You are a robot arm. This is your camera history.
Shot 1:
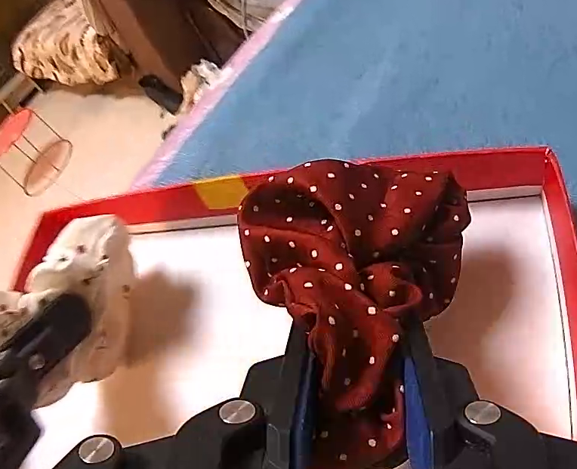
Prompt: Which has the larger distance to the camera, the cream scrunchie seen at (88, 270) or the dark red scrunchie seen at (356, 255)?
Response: the cream scrunchie

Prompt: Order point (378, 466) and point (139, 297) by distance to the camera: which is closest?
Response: point (378, 466)

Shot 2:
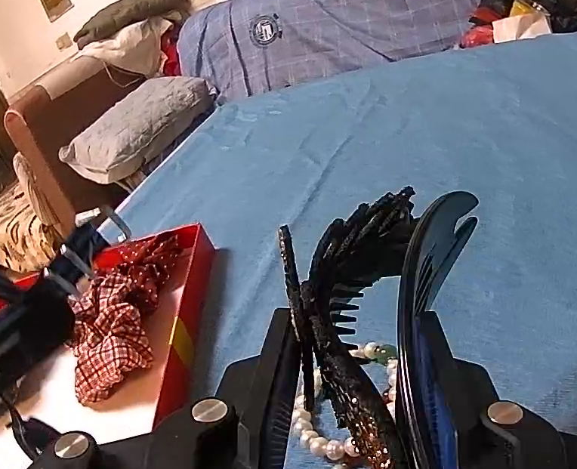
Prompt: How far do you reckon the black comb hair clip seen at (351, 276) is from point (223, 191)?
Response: approximately 39.3 cm

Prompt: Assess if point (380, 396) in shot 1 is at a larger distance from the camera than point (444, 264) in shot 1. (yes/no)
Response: no

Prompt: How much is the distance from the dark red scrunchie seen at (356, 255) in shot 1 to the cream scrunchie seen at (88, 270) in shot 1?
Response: approximately 11.2 cm

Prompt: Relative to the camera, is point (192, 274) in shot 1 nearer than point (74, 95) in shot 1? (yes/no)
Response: yes

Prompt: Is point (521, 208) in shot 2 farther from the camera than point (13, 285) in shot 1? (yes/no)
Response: yes

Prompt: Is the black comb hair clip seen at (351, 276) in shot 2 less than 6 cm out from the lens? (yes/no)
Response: no

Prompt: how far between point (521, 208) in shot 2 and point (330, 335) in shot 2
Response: approximately 23.7 cm

